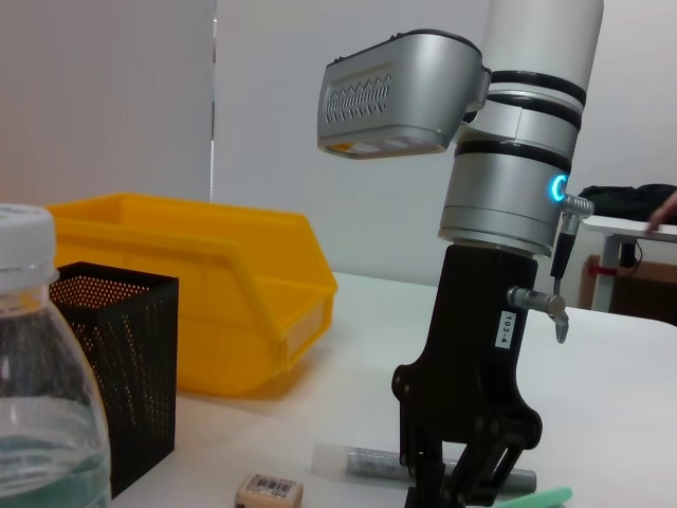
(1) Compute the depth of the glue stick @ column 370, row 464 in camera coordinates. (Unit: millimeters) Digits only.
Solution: 374
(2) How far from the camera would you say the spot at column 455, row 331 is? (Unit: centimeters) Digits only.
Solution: 29.2
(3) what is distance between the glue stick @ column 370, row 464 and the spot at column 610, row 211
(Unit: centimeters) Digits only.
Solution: 186.6
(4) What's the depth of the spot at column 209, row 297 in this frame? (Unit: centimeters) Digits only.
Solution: 44.0
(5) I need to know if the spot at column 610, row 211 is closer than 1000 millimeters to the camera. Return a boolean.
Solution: False
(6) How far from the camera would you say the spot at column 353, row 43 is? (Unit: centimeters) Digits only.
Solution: 79.3
